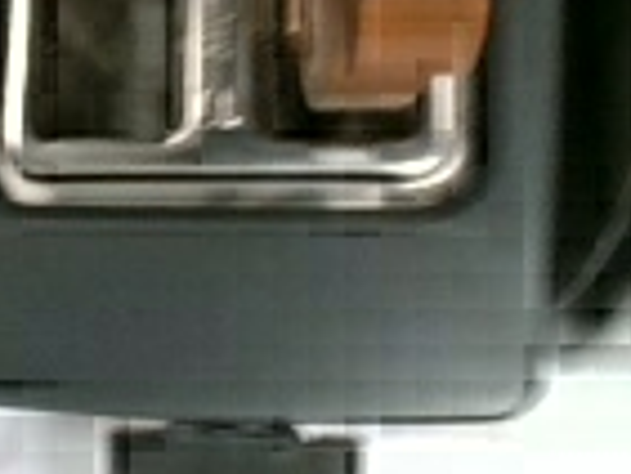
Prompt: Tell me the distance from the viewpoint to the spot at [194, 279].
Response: Approximately 28.4 cm.

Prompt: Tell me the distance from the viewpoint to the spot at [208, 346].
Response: Approximately 28.2 cm.

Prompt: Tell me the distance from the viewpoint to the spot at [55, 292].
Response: Approximately 28.4 cm.

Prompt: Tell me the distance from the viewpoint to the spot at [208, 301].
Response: Approximately 28.3 cm.

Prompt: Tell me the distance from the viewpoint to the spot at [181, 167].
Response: Approximately 28.9 cm.

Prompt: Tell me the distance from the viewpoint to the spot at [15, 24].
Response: Approximately 29.2 cm.

